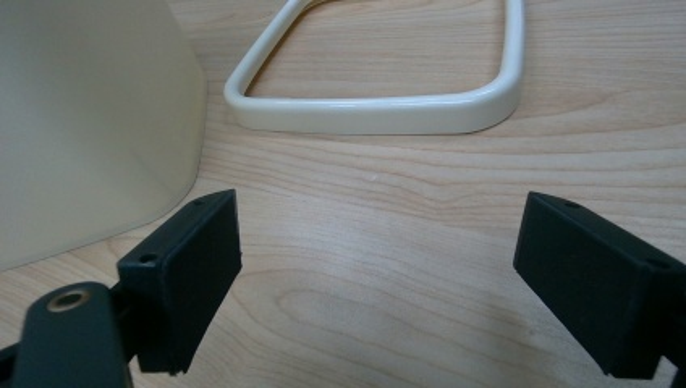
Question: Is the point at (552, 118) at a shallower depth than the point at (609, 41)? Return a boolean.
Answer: true

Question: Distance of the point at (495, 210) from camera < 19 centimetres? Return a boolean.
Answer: true

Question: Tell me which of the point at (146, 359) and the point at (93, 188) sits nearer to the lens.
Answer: point at (146, 359)

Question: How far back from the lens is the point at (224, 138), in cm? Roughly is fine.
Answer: 20

